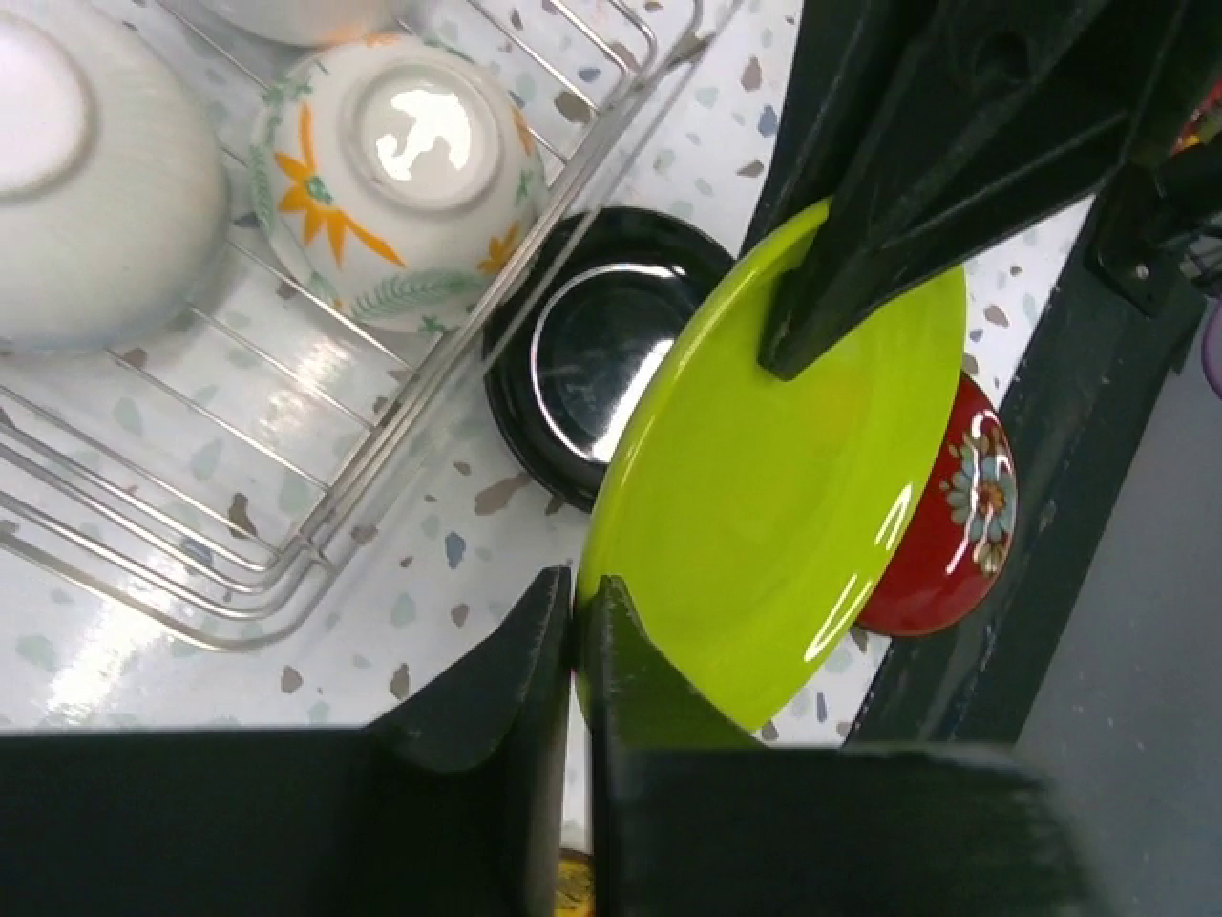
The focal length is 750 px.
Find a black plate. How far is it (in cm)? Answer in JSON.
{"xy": [566, 383], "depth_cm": 35.3}
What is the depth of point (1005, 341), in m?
0.465
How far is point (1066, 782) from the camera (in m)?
0.460
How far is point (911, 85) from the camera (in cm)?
11.9
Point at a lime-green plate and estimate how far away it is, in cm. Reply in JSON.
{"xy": [757, 501], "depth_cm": 19.0}
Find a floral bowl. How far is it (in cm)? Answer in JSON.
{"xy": [948, 562], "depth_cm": 42.2}
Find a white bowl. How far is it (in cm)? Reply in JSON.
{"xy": [396, 167], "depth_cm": 25.8}
